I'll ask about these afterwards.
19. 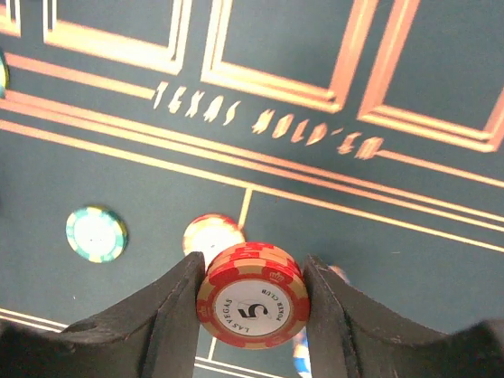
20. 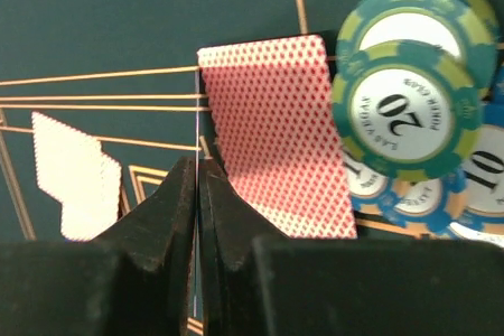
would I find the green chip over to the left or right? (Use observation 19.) left
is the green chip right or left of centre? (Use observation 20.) right
